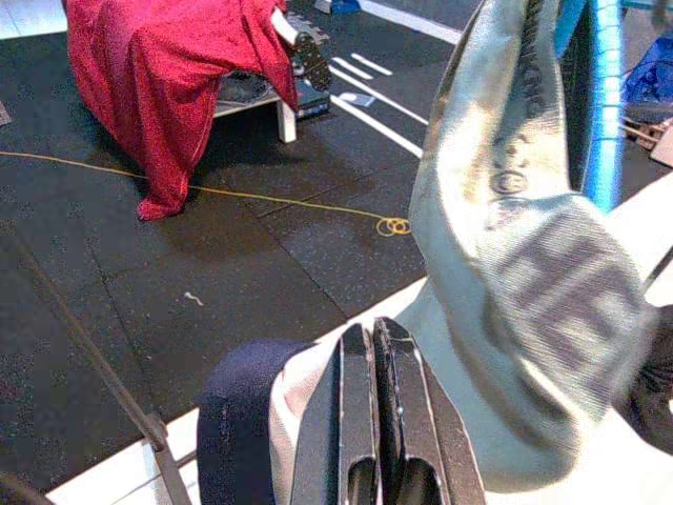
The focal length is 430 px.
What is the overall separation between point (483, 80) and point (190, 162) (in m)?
1.15

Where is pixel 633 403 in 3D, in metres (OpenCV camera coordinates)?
(0.634, 0.329, 0.913)

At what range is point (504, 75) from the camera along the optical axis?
184mm

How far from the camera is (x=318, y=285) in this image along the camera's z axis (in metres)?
1.12

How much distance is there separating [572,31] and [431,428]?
0.17m

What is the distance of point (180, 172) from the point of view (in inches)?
48.65

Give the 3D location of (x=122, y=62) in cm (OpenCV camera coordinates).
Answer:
(-60.9, -52.8, 117.4)

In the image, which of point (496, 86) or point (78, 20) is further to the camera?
point (78, 20)

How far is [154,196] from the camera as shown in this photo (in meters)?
1.28

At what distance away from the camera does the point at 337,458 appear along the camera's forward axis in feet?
0.23

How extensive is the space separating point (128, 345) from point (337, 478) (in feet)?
3.39

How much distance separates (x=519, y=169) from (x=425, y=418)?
5.47 inches

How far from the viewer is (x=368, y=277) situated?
3.773ft

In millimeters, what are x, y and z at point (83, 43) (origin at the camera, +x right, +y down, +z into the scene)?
(-812, -656, 1328)

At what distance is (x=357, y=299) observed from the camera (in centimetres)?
109.6

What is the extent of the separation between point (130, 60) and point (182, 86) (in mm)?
177

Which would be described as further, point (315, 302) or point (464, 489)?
point (315, 302)

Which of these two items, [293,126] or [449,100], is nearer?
[449,100]

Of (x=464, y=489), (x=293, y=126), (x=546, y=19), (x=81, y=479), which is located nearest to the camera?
(x=464, y=489)

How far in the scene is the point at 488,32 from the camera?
188 mm

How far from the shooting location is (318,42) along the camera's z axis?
1.27 meters

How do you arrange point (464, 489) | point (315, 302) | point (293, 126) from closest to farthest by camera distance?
point (464, 489) → point (315, 302) → point (293, 126)

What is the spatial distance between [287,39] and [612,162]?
1181mm
